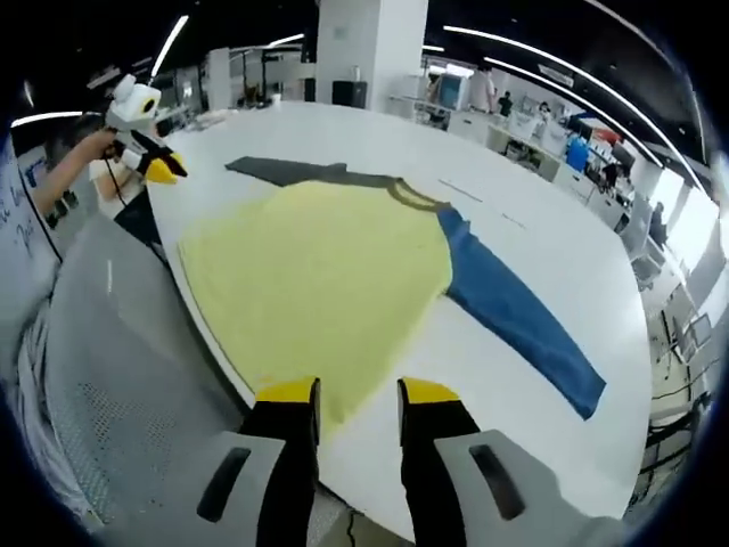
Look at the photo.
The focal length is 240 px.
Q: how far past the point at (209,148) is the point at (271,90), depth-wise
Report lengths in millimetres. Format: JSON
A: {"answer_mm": 3809}
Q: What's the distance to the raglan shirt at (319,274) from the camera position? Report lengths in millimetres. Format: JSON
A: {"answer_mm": 303}
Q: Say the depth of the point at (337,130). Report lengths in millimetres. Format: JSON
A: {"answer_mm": 790}
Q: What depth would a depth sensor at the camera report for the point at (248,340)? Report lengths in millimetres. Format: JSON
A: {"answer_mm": 234}
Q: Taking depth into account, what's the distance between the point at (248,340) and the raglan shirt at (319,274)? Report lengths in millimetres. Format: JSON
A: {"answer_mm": 121}
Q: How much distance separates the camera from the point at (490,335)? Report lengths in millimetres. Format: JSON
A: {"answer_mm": 260}
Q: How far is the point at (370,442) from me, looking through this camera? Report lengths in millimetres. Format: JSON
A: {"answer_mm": 177}
